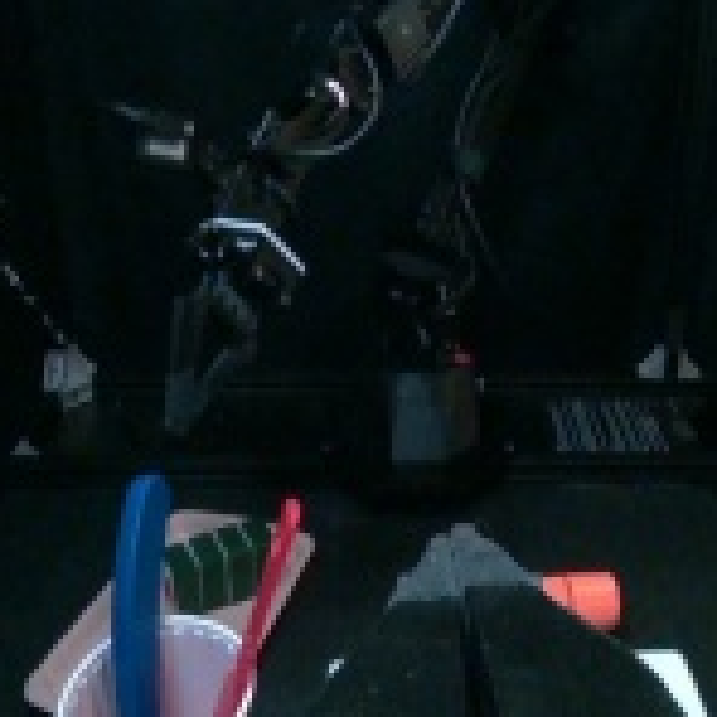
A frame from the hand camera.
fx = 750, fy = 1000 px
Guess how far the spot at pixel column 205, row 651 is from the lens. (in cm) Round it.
44 cm

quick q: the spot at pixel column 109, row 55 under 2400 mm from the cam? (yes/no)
yes

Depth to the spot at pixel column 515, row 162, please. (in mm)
951 mm

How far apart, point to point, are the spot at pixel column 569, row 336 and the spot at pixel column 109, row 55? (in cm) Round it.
64 cm

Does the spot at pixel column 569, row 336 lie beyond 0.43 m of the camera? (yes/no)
yes

